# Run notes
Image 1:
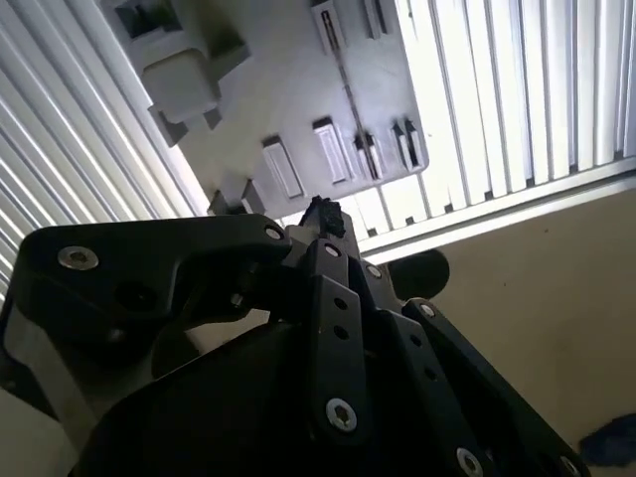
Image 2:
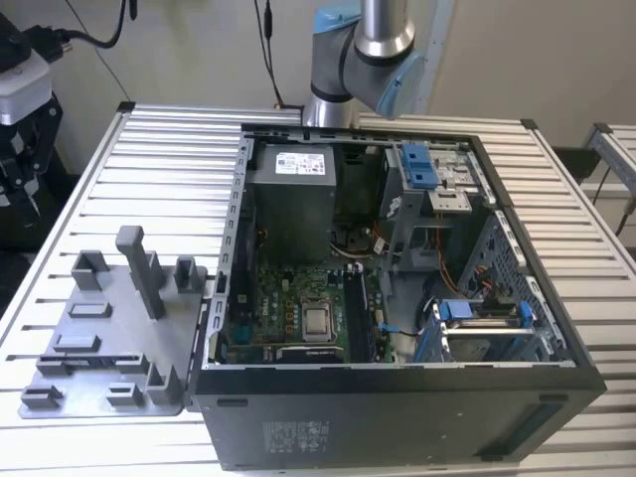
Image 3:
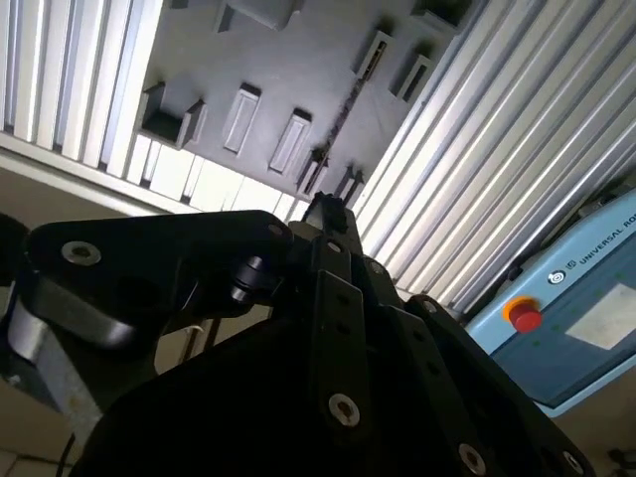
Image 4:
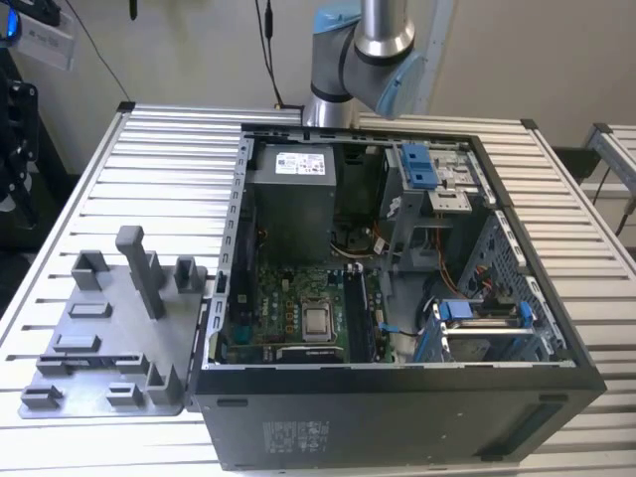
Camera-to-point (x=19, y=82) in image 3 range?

0.322 meters

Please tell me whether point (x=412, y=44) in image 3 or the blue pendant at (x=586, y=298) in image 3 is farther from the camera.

the blue pendant at (x=586, y=298) in image 3

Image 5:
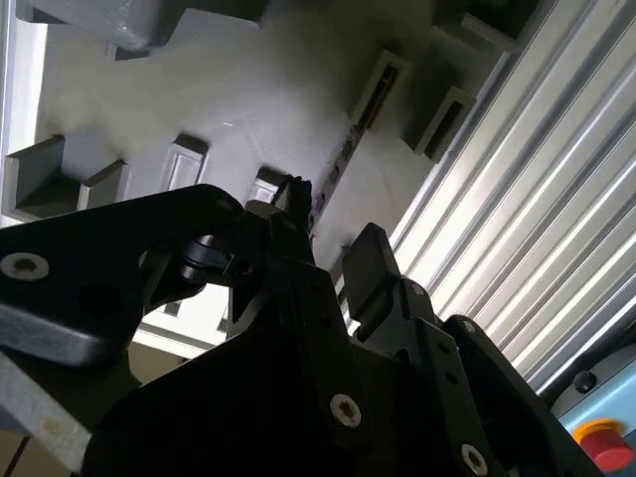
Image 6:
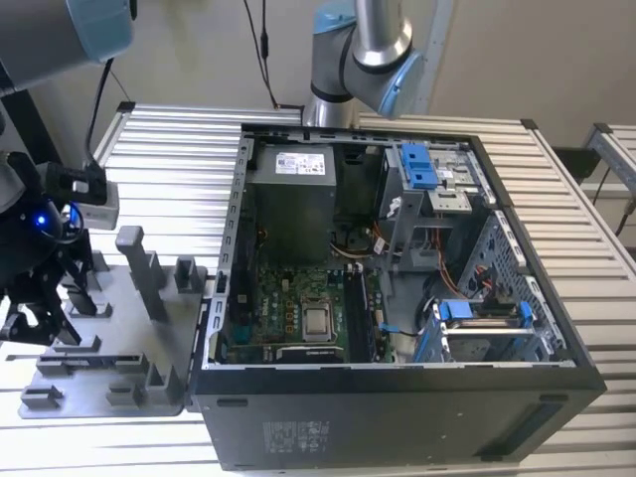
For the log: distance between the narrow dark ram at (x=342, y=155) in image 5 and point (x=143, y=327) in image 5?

0.193 meters

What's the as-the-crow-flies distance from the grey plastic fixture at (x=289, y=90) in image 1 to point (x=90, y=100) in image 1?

0.170 meters

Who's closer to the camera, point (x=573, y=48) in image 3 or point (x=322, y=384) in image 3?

point (x=322, y=384) in image 3

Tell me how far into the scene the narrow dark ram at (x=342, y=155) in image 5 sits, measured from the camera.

0.214 meters

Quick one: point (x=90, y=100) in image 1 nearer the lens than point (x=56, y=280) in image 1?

no

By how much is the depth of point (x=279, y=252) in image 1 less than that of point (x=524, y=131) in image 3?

0.245 meters

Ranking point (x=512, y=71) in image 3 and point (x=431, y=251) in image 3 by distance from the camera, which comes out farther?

point (x=431, y=251) in image 3

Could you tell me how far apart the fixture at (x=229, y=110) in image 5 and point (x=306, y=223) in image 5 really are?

0.109 meters

